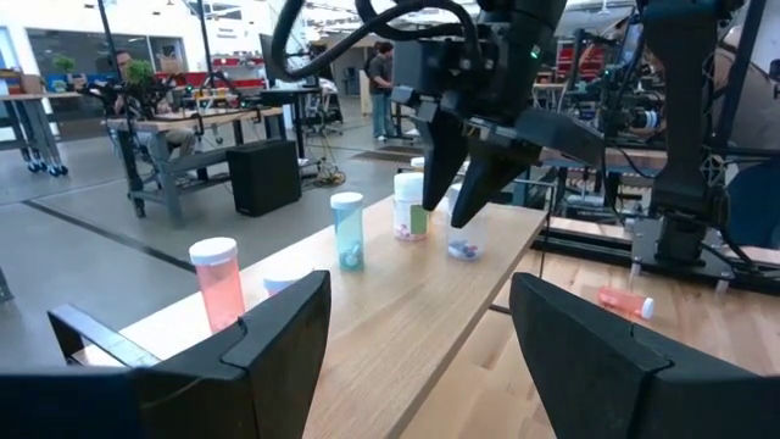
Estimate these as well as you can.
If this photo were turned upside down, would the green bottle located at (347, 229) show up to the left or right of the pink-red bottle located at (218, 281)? Left.
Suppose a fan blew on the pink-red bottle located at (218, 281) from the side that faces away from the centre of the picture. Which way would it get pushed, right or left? Right.
